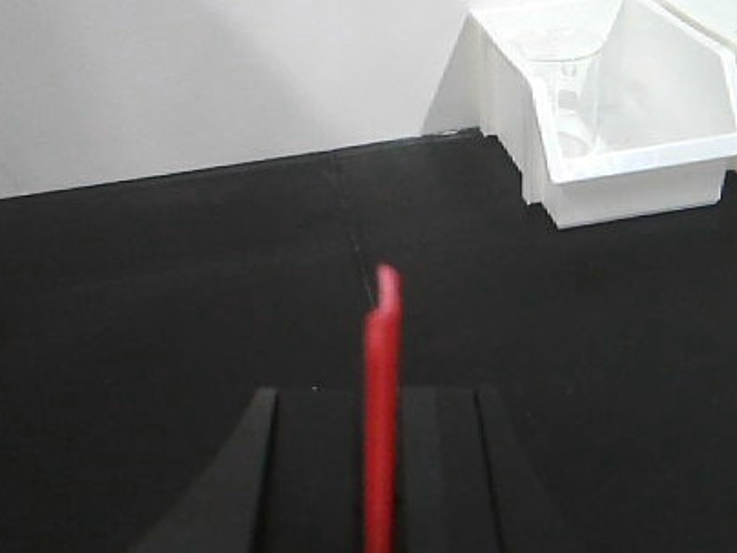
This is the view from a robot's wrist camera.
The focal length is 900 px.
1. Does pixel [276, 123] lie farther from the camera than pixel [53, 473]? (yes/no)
Yes
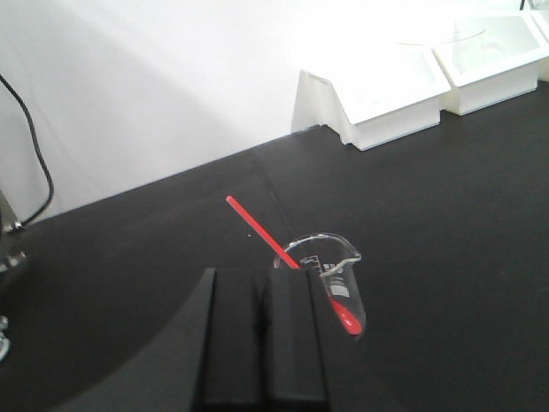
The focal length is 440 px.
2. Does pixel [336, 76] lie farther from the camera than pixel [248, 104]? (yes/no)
No
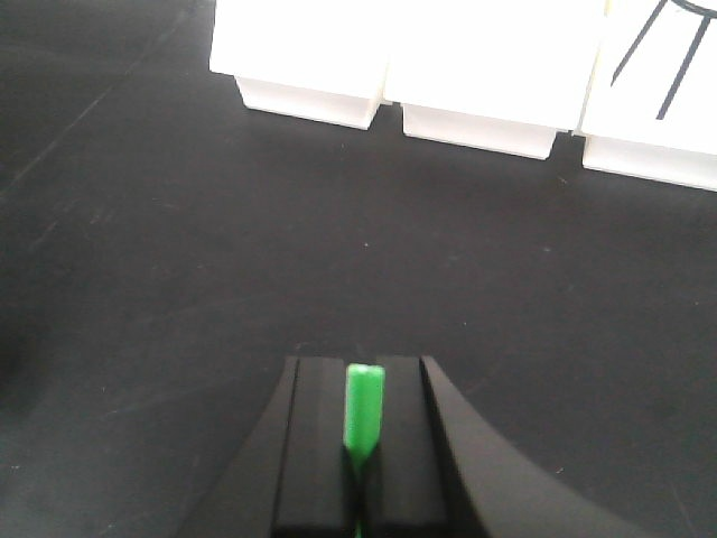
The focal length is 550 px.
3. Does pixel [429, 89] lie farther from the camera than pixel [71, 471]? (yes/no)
Yes
